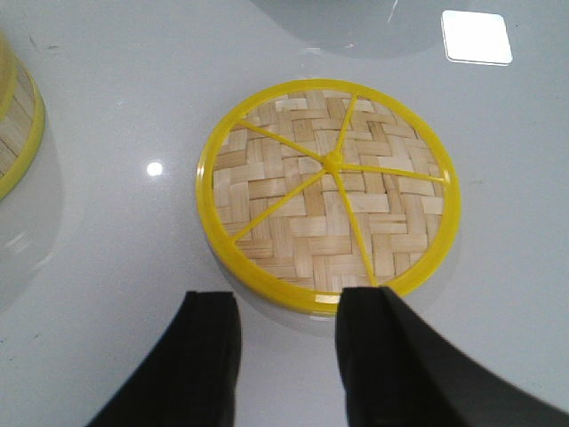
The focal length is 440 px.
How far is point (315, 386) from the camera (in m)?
0.316
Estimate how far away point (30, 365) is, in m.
0.311
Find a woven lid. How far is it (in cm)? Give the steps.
Location: (329, 187)
Endpoints: (205, 225), (449, 160)
Size in pixels = √((449 − 205)² + (225 − 160)²) = 253 px
True size ≈ 21.7 cm
Distance = focal length × true size ÷ size in pixels = 440 × 21.7 ÷ 253 = 37.7 cm
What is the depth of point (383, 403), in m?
0.077
